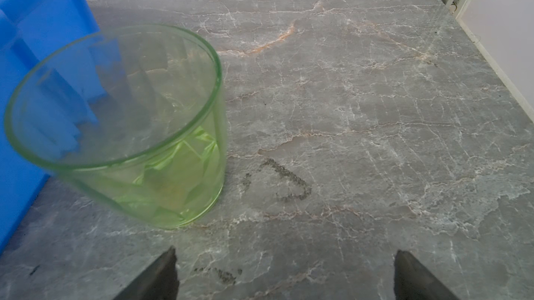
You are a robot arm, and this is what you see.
Would the hand remain short of the blue plastic bin at (x=5, y=9) following a 4 inches forward move along its axis?
nope

Before grasping the blue plastic bin at (x=5, y=9), should you move the gripper right?
nope

Am I supposed to move up or down in my camera frame to point at the blue plastic bin at (x=5, y=9)?
up

